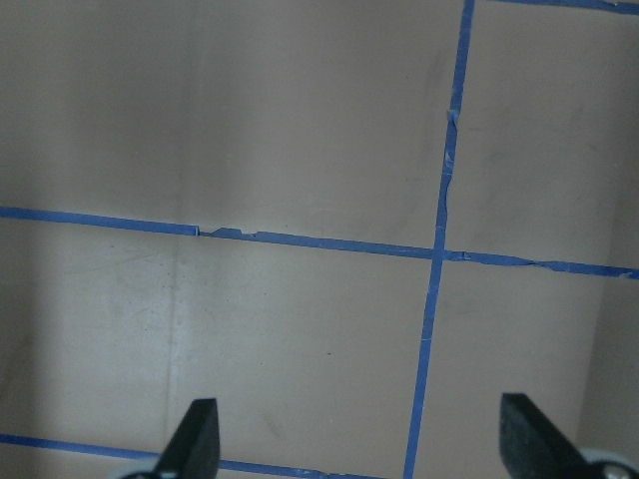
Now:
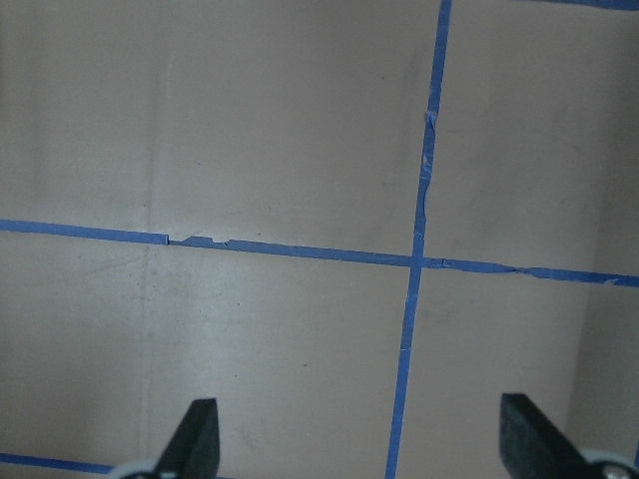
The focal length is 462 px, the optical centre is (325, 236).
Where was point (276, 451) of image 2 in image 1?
[298, 438]
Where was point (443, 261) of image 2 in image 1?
[464, 254]
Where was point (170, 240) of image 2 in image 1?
[200, 232]
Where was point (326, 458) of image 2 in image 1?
[348, 445]
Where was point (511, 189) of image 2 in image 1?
[530, 185]
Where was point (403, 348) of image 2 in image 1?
[424, 338]
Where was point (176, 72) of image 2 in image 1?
[209, 70]
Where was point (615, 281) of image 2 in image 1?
[629, 275]
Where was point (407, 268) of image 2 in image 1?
[429, 261]
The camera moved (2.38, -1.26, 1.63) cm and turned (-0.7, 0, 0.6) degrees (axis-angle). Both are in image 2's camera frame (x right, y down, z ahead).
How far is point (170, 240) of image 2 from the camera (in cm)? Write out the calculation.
In image 1: (200, 232)
Lens distortion: small
Corrected for the turn = (200, 232) rotated by (0.7, 0, -0.6) degrees = (200, 228)
Disparity in x = 200 - 170 = 30 px
Pixels from centre = 200 - 325 = -125 px
Depth = (focal length * move right - pixels from centre * move ahead) / disparity = (462 * 2.38 - (-125) * 1.63) / 30 = (1099.56 - (-203.75)) / 30 = 1303.31 / 30 = 43.4 cm
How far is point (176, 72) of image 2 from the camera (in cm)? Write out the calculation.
In image 1: (209, 70)
Lens distortion: small
Corrected for the turn = (209, 70) rotated by (0.7, 0, -0.6) degrees = (207, 65)
Disparity in x = 207 - 176 = 31 px
Pixels from centre = 207 - 325 = -118 px
Depth = (focal length * move right - pixels from centre * move ahead) / disparity = (462 * 2.38 - (-118) * 1.63) / 31 = (1099.56 - (-192.34)) / 31 = 1291.9 / 31 = 41.7 cm
